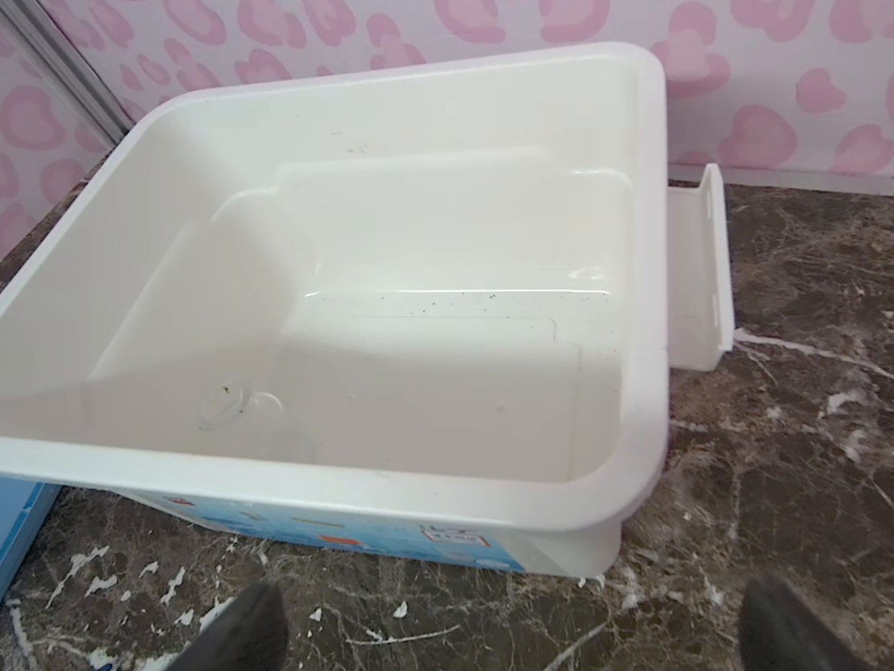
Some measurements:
Tell me if the tool tip is pointed at the white bin at (632,304) with no more than 2 cm of miss.
no
In gripper-forward terms, how far away is the white bin at (632,304) from the tips, in centimetres?
11.4 cm
